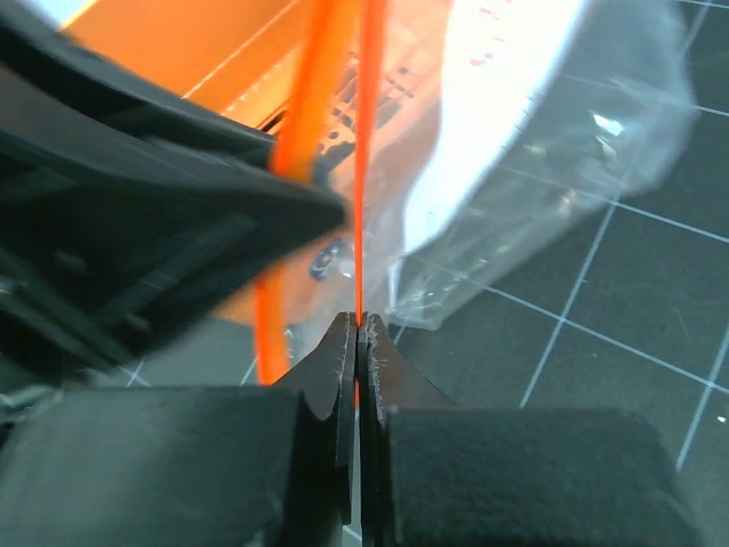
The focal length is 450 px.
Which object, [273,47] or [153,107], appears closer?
[153,107]

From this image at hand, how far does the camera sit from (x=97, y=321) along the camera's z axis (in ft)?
0.364

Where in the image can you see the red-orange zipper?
[365,137]

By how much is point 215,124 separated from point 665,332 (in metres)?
0.338

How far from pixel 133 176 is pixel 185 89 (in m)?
0.386

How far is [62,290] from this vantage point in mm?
101

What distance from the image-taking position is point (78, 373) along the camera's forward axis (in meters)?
0.119

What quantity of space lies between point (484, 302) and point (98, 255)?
0.988 ft

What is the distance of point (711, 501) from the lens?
0.287 metres

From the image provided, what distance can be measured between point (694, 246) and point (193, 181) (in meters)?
0.372

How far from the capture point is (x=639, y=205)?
0.356 meters

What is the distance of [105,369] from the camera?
0.124m

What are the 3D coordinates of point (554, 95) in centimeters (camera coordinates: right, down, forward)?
(17.1, -16.2, 40.3)

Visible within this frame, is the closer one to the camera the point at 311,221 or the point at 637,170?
the point at 311,221

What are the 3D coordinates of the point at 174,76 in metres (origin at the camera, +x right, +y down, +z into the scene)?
(-0.178, -0.182, 0.410)

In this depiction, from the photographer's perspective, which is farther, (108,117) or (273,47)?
(273,47)

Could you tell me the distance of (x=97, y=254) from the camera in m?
0.110

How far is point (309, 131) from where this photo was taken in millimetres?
136
